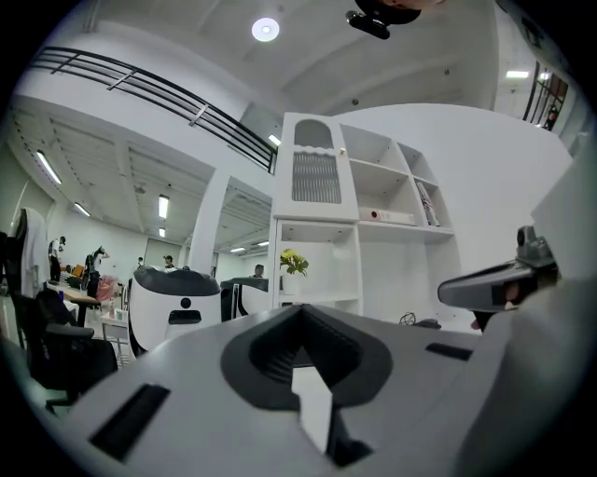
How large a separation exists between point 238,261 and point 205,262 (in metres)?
3.516

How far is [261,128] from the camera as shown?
346.0 centimetres

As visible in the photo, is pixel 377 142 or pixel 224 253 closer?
pixel 377 142

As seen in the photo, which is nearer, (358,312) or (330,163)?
(358,312)

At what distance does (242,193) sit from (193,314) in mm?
1934

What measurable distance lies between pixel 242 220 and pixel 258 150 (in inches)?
68.10

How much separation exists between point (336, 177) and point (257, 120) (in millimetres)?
4323

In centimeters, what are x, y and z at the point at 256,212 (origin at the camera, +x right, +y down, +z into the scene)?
(-95.2, -60.4, 307.7)

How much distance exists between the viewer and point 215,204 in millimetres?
1485

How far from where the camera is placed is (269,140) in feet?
12.741

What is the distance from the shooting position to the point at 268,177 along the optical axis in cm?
223.5

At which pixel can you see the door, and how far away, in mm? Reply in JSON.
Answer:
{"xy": [315, 171], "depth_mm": 516}

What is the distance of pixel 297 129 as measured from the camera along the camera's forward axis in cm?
58.9

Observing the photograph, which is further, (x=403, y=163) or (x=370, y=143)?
(x=370, y=143)

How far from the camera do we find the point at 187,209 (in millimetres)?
2732

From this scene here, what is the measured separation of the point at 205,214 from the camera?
54.68 inches

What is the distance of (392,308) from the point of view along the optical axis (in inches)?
31.49

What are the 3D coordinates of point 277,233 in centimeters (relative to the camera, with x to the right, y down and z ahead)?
(-6.8, -2.0, 43.9)
